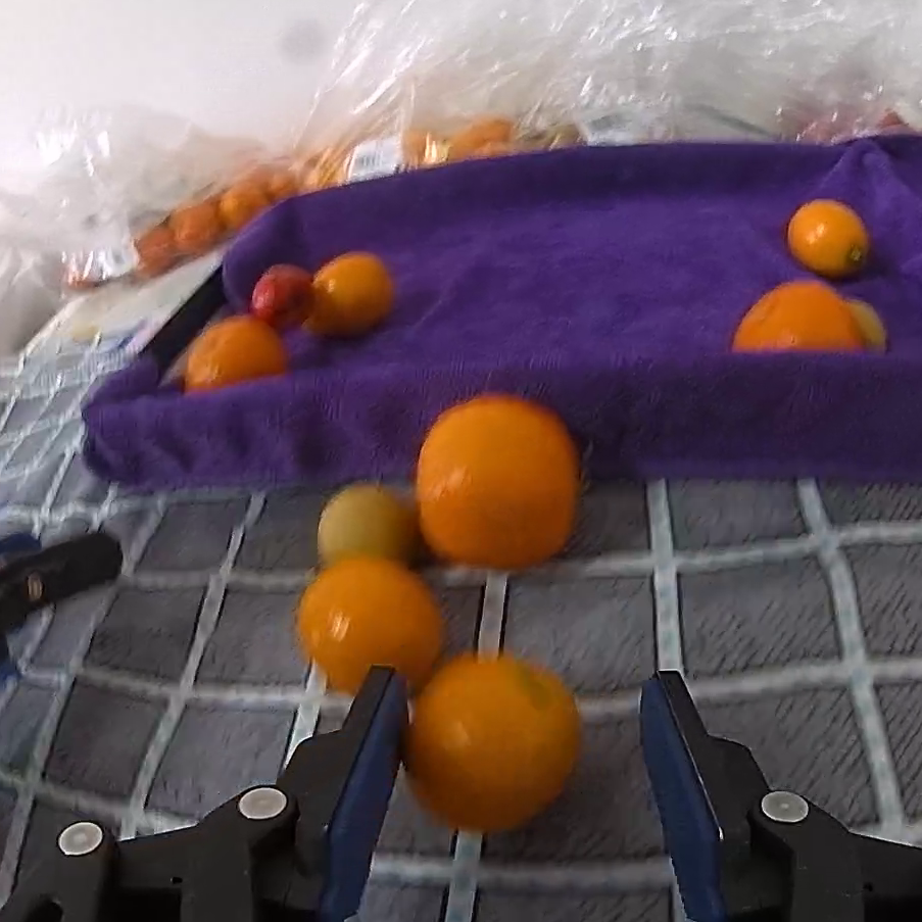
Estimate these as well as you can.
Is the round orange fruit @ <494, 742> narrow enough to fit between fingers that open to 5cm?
Yes.
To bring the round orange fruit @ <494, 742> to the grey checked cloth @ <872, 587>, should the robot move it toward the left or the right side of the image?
Right.
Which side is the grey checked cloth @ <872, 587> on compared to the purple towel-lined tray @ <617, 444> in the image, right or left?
Right.
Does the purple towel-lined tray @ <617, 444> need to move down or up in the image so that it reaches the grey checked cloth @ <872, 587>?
Down.
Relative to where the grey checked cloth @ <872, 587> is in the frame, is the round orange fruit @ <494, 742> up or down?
Down.
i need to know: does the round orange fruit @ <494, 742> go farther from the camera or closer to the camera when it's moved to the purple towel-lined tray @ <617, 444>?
Farther.
